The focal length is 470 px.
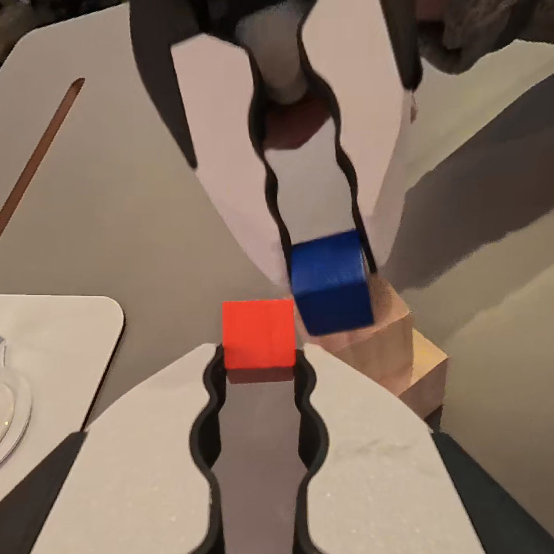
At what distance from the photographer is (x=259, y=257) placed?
0.587 feet

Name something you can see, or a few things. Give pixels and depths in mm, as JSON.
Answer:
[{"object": "small red cube", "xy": [258, 334], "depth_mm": 129}, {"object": "blue cube", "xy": [333, 283], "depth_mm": 162}]

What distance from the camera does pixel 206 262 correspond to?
0.36 m

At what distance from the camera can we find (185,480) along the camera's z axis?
0.07 meters

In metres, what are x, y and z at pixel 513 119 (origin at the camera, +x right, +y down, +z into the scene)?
(0.158, -0.097, 0.361)

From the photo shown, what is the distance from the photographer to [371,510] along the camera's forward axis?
70 mm

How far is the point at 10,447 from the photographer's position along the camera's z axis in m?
0.28

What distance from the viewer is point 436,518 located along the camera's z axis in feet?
0.23

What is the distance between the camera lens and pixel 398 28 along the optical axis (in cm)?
17.3

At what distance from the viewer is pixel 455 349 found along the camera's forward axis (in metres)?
0.26
